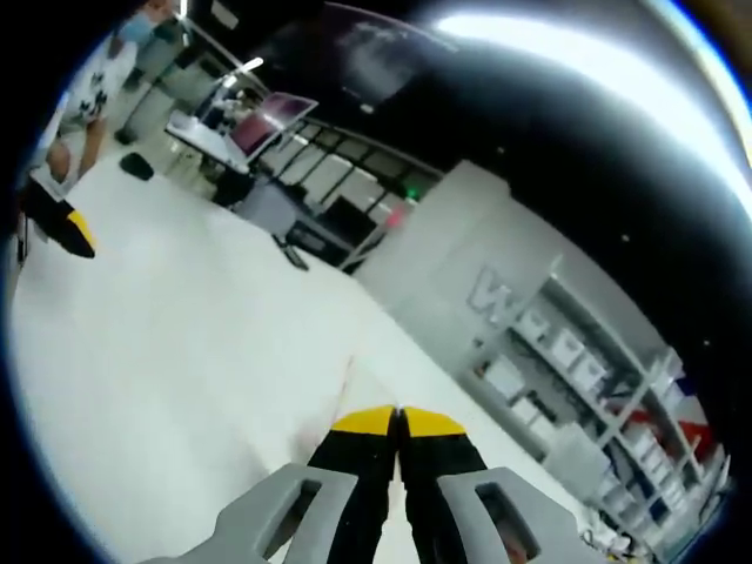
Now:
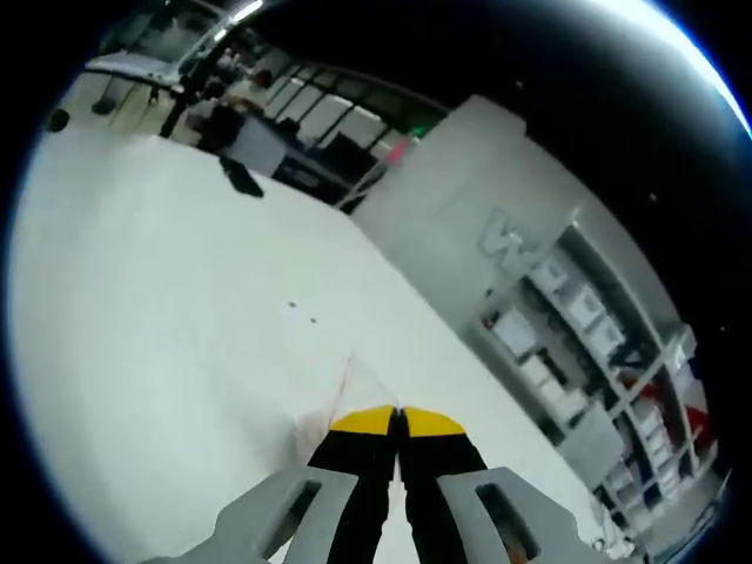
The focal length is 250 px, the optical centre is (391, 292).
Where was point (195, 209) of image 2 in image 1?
[278, 280]
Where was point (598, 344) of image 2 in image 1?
[581, 380]
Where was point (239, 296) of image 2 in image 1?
[322, 338]
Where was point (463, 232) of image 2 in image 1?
[454, 290]
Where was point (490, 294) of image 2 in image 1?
[480, 345]
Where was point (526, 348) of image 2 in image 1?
[516, 391]
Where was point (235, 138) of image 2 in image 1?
[245, 196]
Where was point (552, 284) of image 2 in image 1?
[536, 332]
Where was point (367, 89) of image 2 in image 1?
[365, 151]
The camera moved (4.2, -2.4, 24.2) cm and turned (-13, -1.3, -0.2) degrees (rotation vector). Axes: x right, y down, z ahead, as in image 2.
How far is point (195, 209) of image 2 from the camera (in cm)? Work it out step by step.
Match in image 1: (278, 280)
Lens distortion: too large to triangulate
Estimated depth ≈ 26.6 cm
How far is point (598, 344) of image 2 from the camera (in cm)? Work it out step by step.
Match in image 1: (581, 380)
Lens distortion: too large to triangulate
Estimated depth ≈ 142.9 cm
